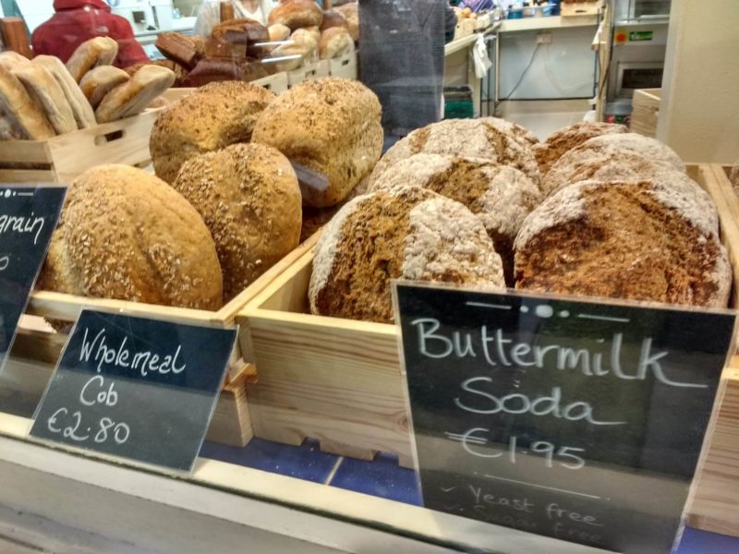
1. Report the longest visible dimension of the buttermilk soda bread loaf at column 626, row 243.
I make the buttermilk soda bread loaf at column 626, row 243 about 18.3 cm.
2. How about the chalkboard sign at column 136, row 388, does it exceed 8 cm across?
Yes
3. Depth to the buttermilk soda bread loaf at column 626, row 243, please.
I'd say 76.5 cm.
